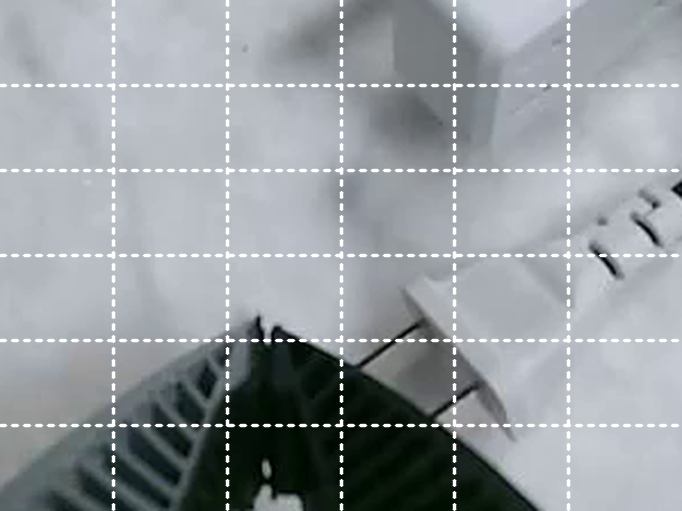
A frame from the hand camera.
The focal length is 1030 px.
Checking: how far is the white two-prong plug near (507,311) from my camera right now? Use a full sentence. The white two-prong plug near (507,311) lies at roughly 0.125 m from the camera.
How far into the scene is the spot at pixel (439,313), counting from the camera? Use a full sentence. Measured from the camera, the spot at pixel (439,313) is 0.125 m away.
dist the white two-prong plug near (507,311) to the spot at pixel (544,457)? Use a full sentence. The Euclidean distance from the white two-prong plug near (507,311) to the spot at pixel (544,457) measures 0.019 m.
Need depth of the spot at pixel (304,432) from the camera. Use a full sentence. Looking through the camera, the spot at pixel (304,432) is about 0.112 m away.
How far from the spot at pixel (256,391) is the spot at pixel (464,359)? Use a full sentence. Measured point to point, the spot at pixel (464,359) and the spot at pixel (256,391) are 0.024 m apart.
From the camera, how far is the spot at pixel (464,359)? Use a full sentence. The z-distance from the camera to the spot at pixel (464,359) is 0.122 m.
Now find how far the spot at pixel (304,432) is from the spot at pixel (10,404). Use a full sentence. The distance separating the spot at pixel (10,404) and the spot at pixel (304,432) is roughly 0.047 m.
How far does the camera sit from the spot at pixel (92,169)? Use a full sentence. Along the camera's viewing axis, the spot at pixel (92,169) is 0.140 m out.
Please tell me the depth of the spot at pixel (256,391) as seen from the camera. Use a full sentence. The z-distance from the camera to the spot at pixel (256,391) is 0.122 m.
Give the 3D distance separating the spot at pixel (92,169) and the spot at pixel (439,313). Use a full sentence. From the spot at pixel (92,169) to the spot at pixel (439,313) it is 0.051 m.
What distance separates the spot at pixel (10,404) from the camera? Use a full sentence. Along the camera's viewing axis, the spot at pixel (10,404) is 0.137 m out.
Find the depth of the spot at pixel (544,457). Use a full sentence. The spot at pixel (544,457) has a depth from the camera of 0.130 m.
